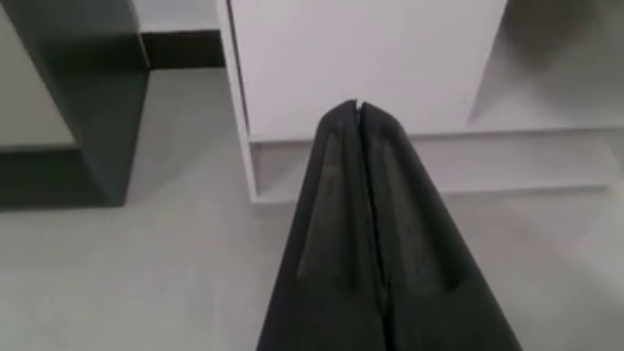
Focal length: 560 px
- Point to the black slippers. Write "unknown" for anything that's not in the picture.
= unknown
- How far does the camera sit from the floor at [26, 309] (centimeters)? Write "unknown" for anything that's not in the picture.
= 58.8
